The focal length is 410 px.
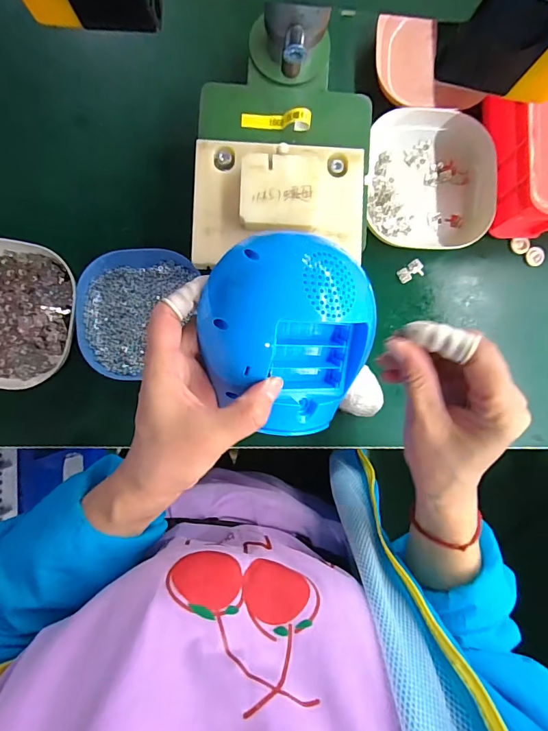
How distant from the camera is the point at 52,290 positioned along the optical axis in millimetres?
416

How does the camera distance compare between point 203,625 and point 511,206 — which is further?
point 511,206

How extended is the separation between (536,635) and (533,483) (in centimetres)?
44.5

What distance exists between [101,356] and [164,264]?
0.379 feet

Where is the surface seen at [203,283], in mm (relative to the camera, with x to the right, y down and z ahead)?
(-48, -56, 281)

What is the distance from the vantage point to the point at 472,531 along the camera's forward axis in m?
0.30

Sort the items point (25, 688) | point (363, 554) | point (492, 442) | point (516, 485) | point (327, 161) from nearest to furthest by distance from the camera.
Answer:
point (25, 688)
point (492, 442)
point (363, 554)
point (327, 161)
point (516, 485)

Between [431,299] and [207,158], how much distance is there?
27.3 cm

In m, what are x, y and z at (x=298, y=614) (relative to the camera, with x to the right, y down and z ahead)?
(0.015, 0.154, 0.253)

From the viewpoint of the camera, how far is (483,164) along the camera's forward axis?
429 mm

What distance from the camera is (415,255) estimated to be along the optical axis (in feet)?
1.47

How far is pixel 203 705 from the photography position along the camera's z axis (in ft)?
0.65

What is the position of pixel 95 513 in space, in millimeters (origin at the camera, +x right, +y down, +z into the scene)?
(-118, 98, 271)

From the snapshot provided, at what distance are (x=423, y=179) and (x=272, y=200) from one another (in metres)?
0.21

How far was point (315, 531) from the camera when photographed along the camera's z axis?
1.436 feet

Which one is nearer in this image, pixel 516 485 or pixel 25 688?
pixel 25 688

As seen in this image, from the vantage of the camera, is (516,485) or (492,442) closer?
(492,442)

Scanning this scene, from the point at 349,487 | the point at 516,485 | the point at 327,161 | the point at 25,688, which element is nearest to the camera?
the point at 25,688

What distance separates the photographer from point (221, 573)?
269mm

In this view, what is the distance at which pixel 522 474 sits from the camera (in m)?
1.28

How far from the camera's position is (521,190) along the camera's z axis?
0.39 m

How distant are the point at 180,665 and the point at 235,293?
8.57 inches

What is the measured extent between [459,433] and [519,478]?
4.135ft
